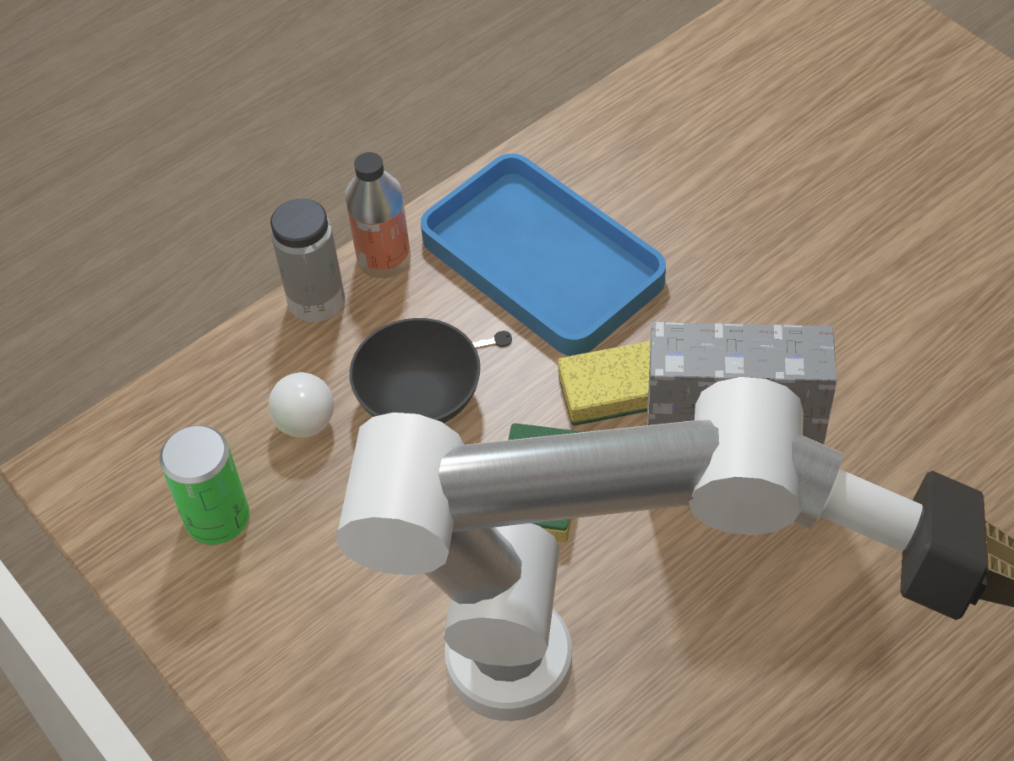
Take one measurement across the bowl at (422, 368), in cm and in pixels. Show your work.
Actual span ≈ 13.4 cm
Edge pixels: (351, 362), (479, 374)
Span in pixels = √((479 − 351)² + (374 − 362)²) = 129 px
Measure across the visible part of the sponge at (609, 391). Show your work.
Actual span ≈ 7.2 cm
Edge pixels: (602, 350), (615, 417)
Span in pixels = √((615 − 602)² + (417 − 350)²) = 68 px
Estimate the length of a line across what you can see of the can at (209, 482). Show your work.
Actual span ≈ 6.4 cm
Edge pixels: (173, 497), (236, 472)
Span in pixels = √((236 − 173)² + (497 − 472)²) = 68 px
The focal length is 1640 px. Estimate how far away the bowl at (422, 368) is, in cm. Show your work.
Distance from the camera = focal length × actual span / span in pixels = 1640 × 13.4 / 129 = 170.4 cm
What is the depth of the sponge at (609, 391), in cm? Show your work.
Distance from the camera = focal length × actual span / span in pixels = 1640 × 7.2 / 68 = 173.6 cm
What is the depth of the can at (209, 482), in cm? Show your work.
Distance from the camera = focal length × actual span / span in pixels = 1640 × 6.4 / 68 = 154.4 cm
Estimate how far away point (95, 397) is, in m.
2.903
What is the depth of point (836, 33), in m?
2.016
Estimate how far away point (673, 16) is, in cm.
340.8
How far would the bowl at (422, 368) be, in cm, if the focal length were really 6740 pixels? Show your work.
Distance from the camera = focal length × actual span / span in pixels = 6740 × 13.4 / 129 = 700.1 cm
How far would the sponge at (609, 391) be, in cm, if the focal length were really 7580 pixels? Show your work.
Distance from the camera = focal length × actual span / span in pixels = 7580 × 7.2 / 68 = 802.6 cm
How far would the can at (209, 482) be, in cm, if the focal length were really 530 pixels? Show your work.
Distance from the camera = focal length × actual span / span in pixels = 530 × 6.4 / 68 = 49.9 cm
